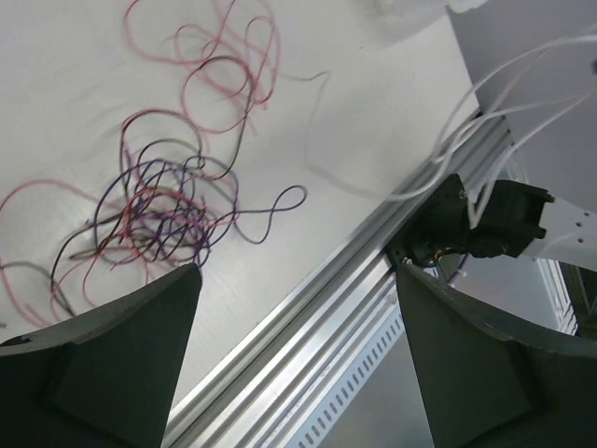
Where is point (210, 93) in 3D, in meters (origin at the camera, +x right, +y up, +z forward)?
(-0.072, 0.133, 0.339)

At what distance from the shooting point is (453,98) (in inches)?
22.72

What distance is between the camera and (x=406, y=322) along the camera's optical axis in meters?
0.133

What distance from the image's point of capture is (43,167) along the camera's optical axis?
0.885 ft

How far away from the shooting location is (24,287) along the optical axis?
265 millimetres

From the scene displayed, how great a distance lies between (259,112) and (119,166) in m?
0.148

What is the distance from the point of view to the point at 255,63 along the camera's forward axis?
365 millimetres

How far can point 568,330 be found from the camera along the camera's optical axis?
32.80 inches

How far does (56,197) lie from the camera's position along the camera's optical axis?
27.5 cm

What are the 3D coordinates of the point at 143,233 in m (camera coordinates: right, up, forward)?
(-0.123, 0.000, 0.309)

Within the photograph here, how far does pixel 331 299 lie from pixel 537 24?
546 millimetres

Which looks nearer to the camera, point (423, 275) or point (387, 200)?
point (423, 275)

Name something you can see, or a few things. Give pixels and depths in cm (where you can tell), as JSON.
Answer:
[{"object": "cables", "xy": [168, 215]}, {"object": "aluminium rail", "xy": [308, 345], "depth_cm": 41.4}]

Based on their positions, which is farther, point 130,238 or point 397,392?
point 397,392

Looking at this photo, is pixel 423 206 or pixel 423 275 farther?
pixel 423 206

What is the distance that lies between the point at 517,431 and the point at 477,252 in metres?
0.423

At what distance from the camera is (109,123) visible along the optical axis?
293 mm

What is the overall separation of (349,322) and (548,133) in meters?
0.526
